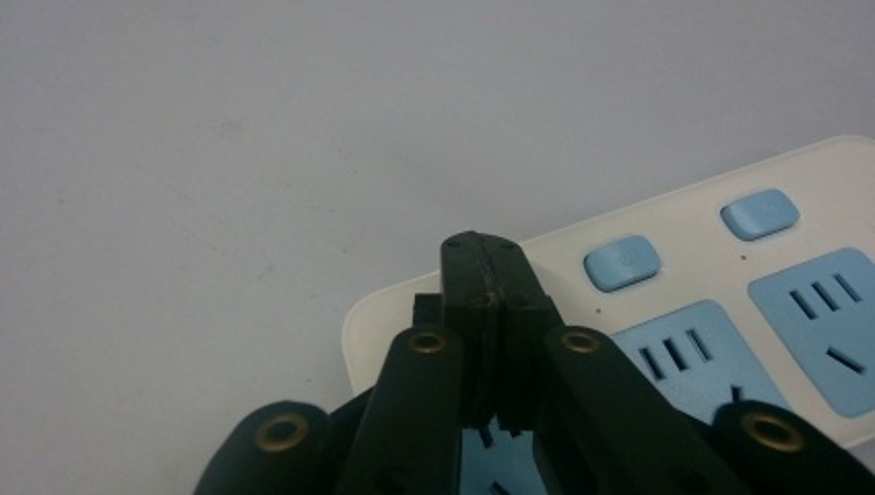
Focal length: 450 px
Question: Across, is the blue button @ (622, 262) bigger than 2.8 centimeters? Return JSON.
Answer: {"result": false}

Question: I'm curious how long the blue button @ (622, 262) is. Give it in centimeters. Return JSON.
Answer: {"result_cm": 1.8}

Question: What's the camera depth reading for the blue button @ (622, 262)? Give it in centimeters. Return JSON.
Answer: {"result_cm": 11.4}

